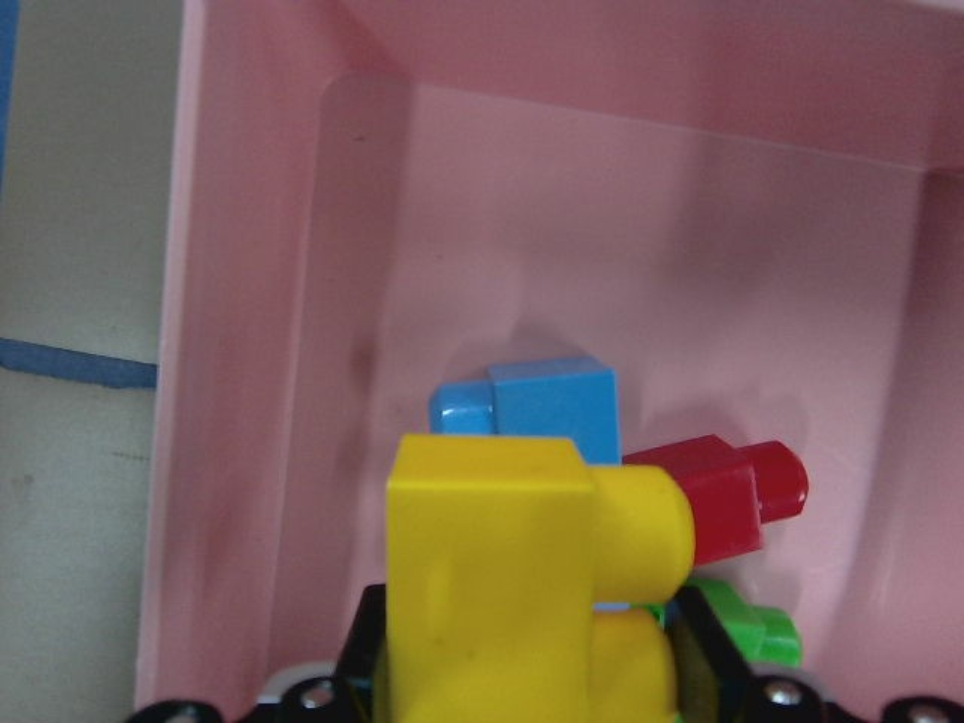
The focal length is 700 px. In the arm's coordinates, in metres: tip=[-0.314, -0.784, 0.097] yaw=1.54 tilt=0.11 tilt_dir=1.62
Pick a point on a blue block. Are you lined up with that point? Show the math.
Blue block: pixel (553, 398)
Going straight down, the gripper lands at: (540, 614)
Offset right in the image: about 0.016 m
Offset up in the image: about 0.041 m
Image right, in the arm's axes = (cos(yaw), sin(yaw)) = (cos(1.54), sin(1.54)) = (0.031, 1.000)
Image up, in the arm's axes = (-sin(yaw), cos(yaw)) = (-1.000, 0.031)
Move = offset right * image right + offset up * image up = 0.016 * (0.031, 1.000) + 0.041 * (-1.000, 0.031) = (-0.041, 0.017) m
New position = tip + move = (-0.314, -0.784) + (-0.041, 0.017) = (-0.355, -0.767) m
Distance to move = sqrt((-0.041)^2 + 0.017^2) = 0.044 m
Lined up (within 0.02 m)? 0.044 >= 0.02, so no
